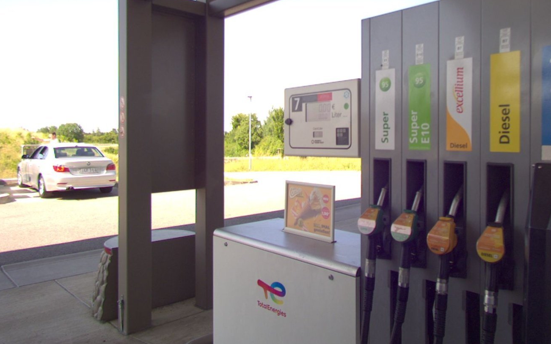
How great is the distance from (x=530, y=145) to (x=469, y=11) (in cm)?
48

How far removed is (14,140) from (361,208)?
159 ft

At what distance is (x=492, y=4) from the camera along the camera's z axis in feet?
4.11

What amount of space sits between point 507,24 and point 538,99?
24 centimetres

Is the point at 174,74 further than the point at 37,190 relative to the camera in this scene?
No

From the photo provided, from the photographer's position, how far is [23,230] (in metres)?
7.82

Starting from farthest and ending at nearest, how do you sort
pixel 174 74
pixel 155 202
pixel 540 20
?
pixel 155 202 → pixel 174 74 → pixel 540 20

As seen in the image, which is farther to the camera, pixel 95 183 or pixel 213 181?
pixel 95 183

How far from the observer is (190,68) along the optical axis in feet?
12.8

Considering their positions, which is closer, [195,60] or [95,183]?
[195,60]

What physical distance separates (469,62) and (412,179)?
16653mm

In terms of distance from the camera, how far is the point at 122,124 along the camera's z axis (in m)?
3.38

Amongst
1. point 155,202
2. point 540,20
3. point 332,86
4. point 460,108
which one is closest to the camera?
point 540,20

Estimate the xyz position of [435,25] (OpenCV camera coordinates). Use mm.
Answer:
(579, -517, 1451)

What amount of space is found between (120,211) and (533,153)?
31.9 feet

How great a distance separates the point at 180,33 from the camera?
3.76 m

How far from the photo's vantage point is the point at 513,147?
124cm

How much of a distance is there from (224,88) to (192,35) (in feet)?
1.81

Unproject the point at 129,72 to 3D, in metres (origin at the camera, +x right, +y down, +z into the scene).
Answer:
(-1.12, -0.75, 3.32)

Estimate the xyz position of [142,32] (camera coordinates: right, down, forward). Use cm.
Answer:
(-104, -107, 334)

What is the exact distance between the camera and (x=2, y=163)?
39632 millimetres

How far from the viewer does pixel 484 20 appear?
125 cm

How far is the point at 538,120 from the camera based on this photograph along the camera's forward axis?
1144 millimetres
